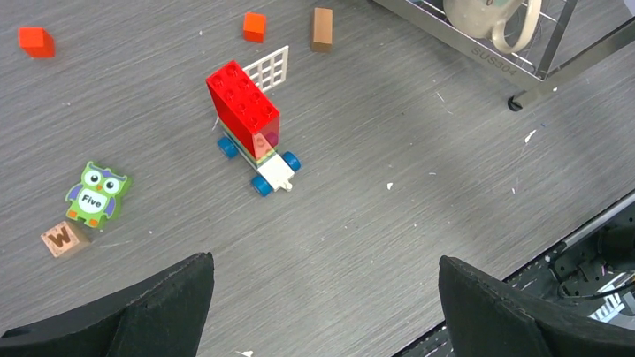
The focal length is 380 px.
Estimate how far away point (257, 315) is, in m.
0.471
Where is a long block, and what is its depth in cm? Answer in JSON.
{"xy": [247, 110], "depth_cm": 33.4}
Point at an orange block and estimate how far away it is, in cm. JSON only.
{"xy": [35, 40], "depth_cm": 44.4}
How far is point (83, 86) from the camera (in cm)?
46.9
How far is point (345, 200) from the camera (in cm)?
50.6
